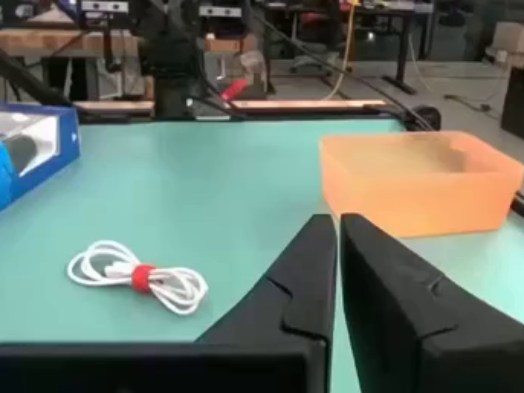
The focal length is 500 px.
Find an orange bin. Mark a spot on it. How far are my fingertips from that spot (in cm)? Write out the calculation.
Where the fingertips would meet: pixel (346, 238), depth: about 10.9 cm
Orange bin: pixel (430, 182), depth: about 45.9 cm
Forward = object depth - fingertip depth = 45.9 - 10.9 = 35.0 cm
Right of the fingertips: about 11.2 cm
Down from the fingertips: about 0.8 cm
Straight-line distance = sqrt(forward^2 + right^2 + down^2) = sqrt(35.0^2 + 11.2^2 + 0.8^2) = 36.8 cm
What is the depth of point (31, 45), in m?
1.556
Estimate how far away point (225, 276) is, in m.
0.400
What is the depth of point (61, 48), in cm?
157.0
